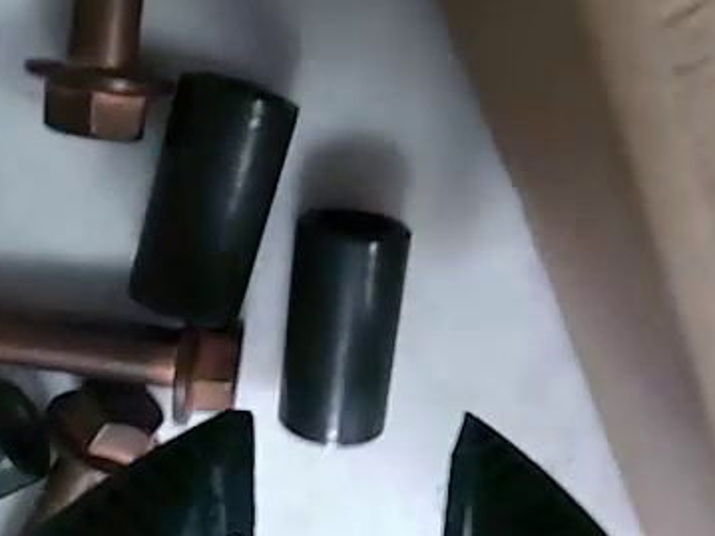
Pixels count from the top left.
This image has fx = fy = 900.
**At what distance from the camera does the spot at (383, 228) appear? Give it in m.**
Looks like 0.135 metres.

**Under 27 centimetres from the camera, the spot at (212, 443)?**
Yes

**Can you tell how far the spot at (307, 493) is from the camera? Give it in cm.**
Maybe 15.7 centimetres.

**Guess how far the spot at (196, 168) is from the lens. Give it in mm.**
It's about 125 millimetres away.

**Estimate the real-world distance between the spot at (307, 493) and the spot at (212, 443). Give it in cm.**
I get 3.7 centimetres.

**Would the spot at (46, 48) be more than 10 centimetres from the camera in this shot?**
Yes

